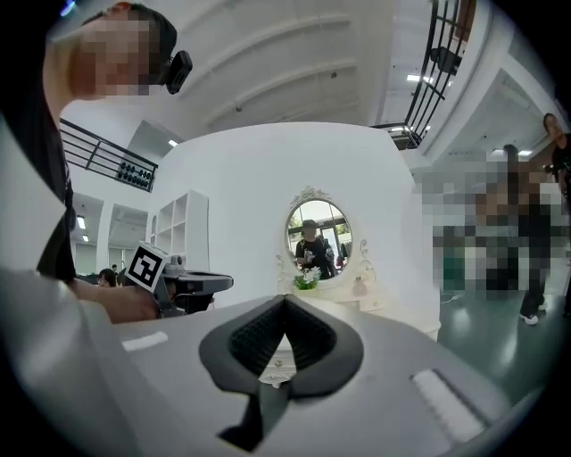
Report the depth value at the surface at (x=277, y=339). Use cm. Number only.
9.2
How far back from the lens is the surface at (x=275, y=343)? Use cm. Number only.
8.9
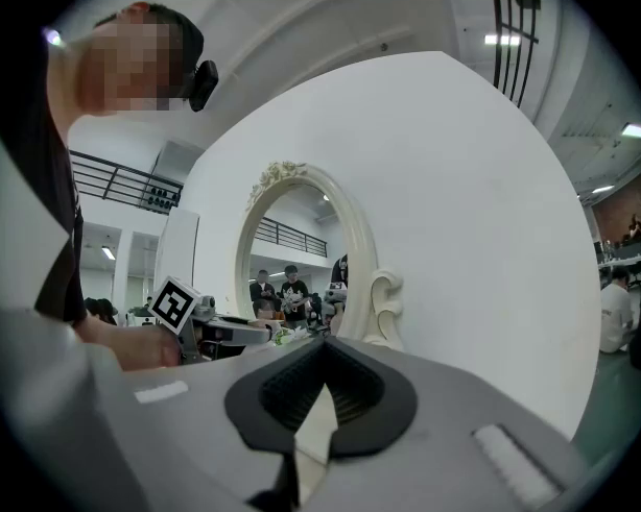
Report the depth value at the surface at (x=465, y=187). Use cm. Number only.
23.6
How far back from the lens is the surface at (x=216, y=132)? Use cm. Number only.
330.7
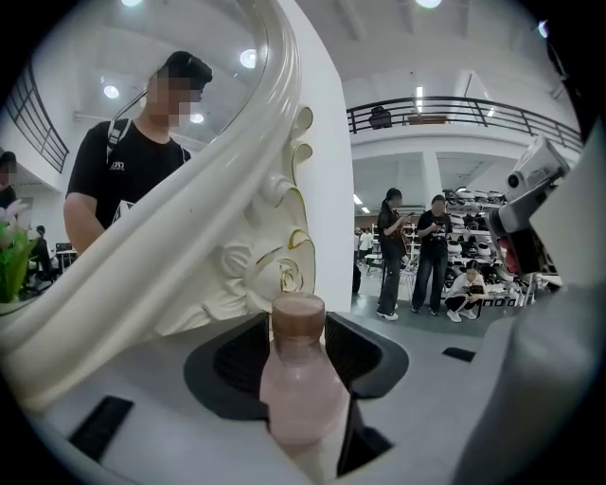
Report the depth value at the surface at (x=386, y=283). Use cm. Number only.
164.0
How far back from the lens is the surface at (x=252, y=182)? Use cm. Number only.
10.7
